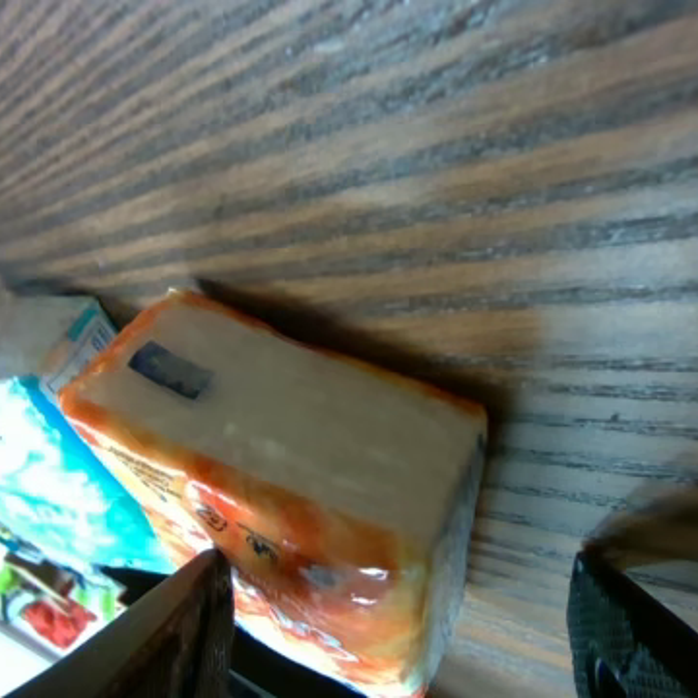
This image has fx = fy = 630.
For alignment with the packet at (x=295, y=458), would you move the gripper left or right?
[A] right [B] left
B
